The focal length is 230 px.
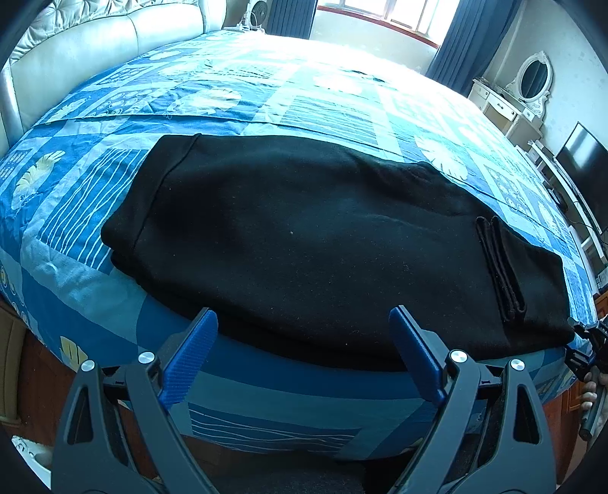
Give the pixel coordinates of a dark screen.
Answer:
[585, 159]

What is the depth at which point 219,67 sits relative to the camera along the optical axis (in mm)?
452

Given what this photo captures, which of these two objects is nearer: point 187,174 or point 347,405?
point 347,405

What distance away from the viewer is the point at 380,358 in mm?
130

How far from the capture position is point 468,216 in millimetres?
228

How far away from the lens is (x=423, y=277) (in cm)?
16.9

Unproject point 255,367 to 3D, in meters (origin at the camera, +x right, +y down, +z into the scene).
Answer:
(-0.030, 0.076, 0.130)

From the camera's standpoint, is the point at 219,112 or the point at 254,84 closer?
the point at 219,112

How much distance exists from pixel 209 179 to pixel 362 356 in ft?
0.53

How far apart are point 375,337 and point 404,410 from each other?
8.9 centimetres

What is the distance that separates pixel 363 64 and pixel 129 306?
1.11 m

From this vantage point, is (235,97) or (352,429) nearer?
(352,429)

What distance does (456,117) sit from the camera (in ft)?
1.96

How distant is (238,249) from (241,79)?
0.45 metres

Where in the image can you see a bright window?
(387,11)

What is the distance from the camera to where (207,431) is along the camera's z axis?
0.15 meters

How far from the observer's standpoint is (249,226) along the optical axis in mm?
152

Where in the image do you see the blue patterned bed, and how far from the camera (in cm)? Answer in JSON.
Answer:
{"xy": [266, 102], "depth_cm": 33.2}

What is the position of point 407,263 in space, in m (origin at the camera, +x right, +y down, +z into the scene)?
(0.082, 0.014, 0.171)

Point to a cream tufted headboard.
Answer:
(76,49)

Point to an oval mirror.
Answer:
(532, 79)

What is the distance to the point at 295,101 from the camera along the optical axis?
1.151ft
